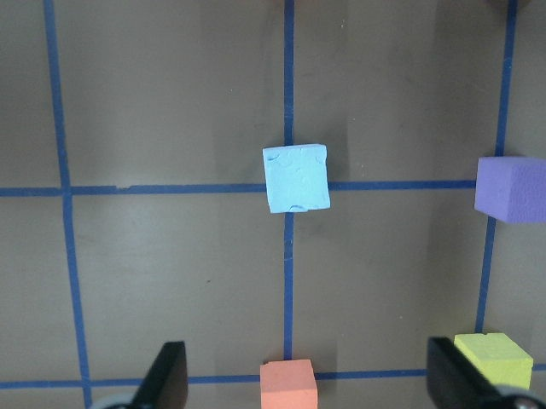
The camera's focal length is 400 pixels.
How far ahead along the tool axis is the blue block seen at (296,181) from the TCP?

0.228 meters

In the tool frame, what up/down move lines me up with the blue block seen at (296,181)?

up 0.055 meters

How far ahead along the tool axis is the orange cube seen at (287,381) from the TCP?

0.268 meters

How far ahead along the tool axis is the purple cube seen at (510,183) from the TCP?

0.239 meters

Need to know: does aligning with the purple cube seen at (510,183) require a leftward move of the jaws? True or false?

false

